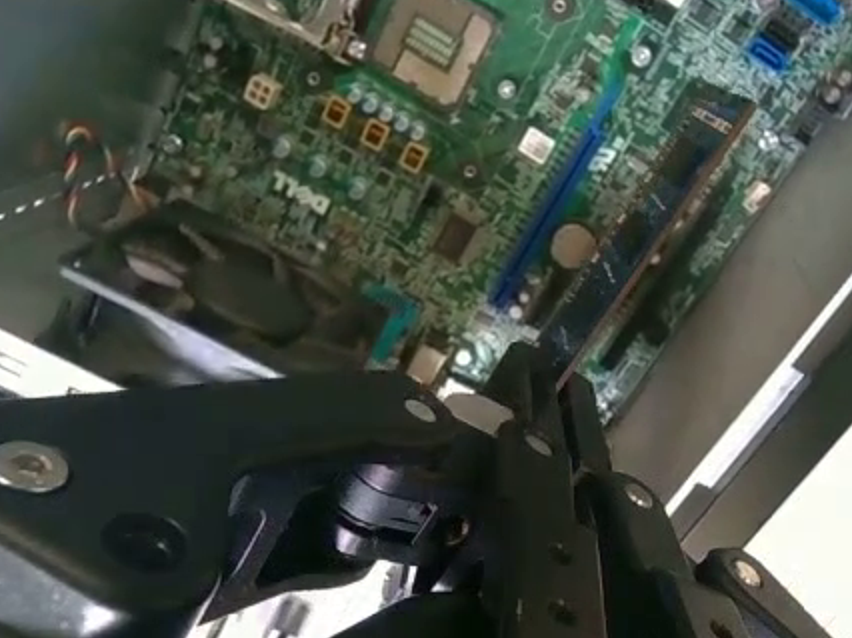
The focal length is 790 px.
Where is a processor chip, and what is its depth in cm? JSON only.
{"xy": [433, 41], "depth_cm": 32.4}
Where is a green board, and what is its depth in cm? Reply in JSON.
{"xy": [425, 233], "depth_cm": 36.1}
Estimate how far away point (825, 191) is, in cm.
30.9
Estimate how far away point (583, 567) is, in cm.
9.1
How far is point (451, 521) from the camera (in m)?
0.112
